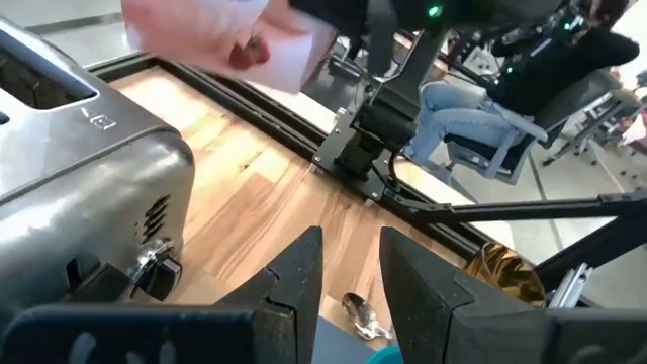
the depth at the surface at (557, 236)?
about 2774 millimetres
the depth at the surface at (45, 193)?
about 144 millimetres
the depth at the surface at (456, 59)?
about 1580 millimetres
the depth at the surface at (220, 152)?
about 476 millimetres
